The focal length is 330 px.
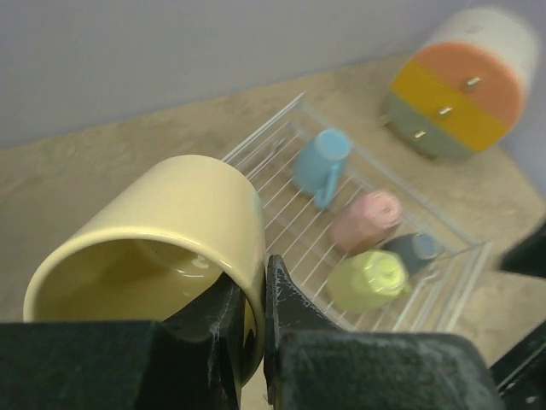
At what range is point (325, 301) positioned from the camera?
57.1 centimetres

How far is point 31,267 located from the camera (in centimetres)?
49.1

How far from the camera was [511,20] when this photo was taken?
0.608 meters

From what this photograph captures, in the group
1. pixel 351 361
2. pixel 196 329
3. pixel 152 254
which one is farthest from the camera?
pixel 152 254

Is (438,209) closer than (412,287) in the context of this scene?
No

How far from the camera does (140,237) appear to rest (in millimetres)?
100

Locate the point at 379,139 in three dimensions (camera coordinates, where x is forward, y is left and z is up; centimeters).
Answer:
(75.5, -23.3, 15.6)

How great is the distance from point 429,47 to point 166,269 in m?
0.619

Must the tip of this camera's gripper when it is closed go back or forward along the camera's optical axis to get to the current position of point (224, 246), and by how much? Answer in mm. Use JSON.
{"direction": "back", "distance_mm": 39}

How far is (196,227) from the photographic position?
0.356 feet

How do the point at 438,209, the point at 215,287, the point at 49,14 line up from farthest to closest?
the point at 438,209
the point at 49,14
the point at 215,287

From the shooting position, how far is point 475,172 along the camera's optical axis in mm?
782

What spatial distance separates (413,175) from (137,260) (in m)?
0.686

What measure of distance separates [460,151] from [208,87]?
20.91 inches

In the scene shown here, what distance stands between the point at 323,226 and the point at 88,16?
0.487 m

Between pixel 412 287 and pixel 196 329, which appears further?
pixel 412 287

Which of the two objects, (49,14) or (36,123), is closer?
(49,14)

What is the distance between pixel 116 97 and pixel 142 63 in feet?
0.272

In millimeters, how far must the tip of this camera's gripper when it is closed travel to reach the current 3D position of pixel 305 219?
481

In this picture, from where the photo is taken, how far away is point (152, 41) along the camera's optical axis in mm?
518

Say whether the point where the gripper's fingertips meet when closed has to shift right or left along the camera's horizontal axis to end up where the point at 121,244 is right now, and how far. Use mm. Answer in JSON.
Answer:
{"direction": "left", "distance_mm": 65}

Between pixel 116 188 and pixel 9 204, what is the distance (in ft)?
0.516

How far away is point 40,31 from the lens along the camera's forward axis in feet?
1.408

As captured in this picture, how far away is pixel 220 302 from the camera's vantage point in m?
0.090

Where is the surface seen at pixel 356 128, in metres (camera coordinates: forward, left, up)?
(0.753, -0.179, 0.180)

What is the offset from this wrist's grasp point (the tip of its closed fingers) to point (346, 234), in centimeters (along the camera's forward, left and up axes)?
(38.9, -12.1, -1.8)

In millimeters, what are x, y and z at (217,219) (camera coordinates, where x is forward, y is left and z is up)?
(120, 21, -4)
